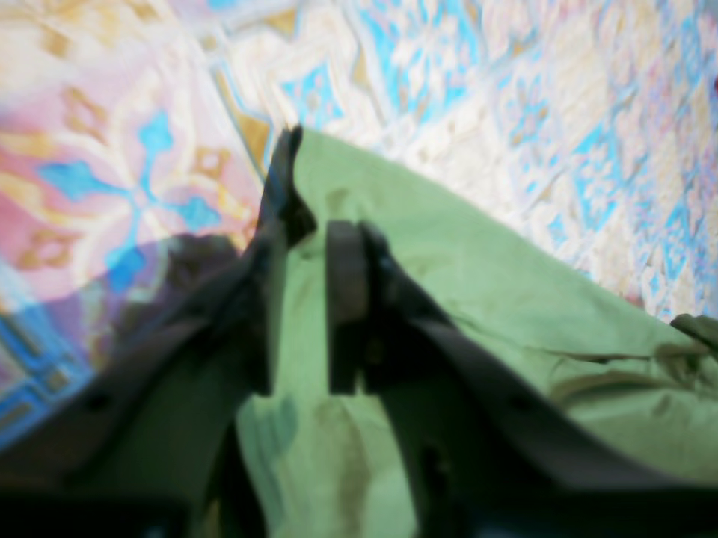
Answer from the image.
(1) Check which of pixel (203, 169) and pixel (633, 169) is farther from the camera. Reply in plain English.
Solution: Pixel (633, 169) is more distant.
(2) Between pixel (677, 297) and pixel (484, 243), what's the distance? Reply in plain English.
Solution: ~0.458 metres
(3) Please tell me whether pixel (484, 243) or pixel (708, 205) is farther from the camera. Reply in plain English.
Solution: Looks like pixel (708, 205).
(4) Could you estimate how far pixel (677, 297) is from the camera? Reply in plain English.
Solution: Close to 0.555 metres.
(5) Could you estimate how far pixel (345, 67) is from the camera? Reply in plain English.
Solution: 0.196 metres from the camera.
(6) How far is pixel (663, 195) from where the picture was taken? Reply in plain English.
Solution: Maybe 0.503 metres.
